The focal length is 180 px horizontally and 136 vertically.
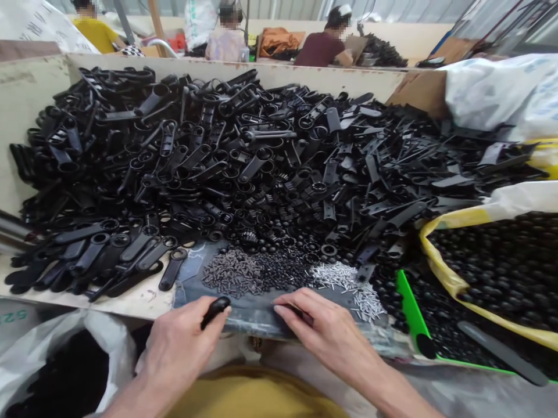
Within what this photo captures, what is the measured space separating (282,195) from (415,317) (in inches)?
12.90

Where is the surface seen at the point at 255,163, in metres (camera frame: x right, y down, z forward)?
(-0.046, -0.113, 0.338)

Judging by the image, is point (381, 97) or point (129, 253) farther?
point (381, 97)

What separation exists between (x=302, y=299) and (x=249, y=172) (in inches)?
11.11

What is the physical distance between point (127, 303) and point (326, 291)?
33.8cm

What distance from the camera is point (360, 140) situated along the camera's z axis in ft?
1.439

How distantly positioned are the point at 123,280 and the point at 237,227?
0.237m

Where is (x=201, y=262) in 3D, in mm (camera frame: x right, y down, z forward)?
(-148, 136, 326)

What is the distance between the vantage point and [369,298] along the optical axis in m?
0.361

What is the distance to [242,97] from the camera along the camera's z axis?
1.133ft

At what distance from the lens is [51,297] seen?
218 millimetres

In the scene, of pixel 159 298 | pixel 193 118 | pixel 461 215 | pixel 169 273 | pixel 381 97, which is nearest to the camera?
pixel 159 298

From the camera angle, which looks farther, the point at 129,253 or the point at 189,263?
the point at 189,263

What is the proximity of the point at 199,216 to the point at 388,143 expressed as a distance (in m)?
0.450

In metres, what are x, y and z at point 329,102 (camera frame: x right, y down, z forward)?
(0.096, -0.290, 0.411)

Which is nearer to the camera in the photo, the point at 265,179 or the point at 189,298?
the point at 189,298

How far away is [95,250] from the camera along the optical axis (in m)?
0.249

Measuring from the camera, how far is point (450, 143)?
1.705 feet

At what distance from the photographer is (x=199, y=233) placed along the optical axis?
361mm

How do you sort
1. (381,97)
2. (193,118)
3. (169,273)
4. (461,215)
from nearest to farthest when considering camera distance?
(169,273), (193,118), (461,215), (381,97)

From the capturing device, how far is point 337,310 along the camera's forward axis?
26.9 cm

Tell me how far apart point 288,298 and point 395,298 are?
192mm

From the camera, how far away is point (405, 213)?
1.244ft
